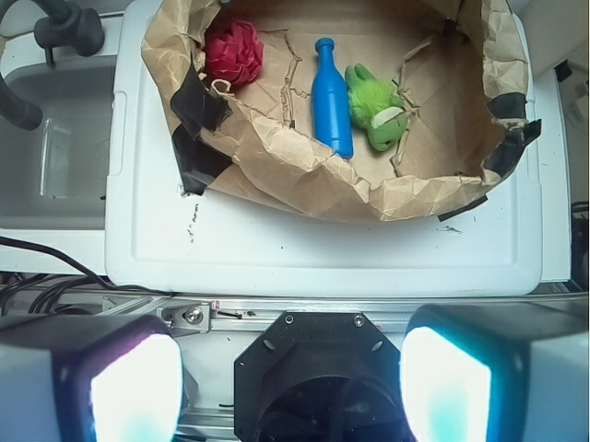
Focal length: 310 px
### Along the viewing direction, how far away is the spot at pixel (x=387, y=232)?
The depth is 28.8 centimetres.

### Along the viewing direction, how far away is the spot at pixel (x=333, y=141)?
The depth is 26.6 centimetres.

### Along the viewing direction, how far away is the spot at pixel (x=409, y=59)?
The depth is 29.1 centimetres.

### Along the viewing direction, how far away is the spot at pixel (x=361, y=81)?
The depth is 28.0 centimetres.

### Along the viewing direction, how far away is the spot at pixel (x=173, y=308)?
The depth is 28.7 centimetres.

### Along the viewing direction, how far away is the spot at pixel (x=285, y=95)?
The depth is 29.5 centimetres.

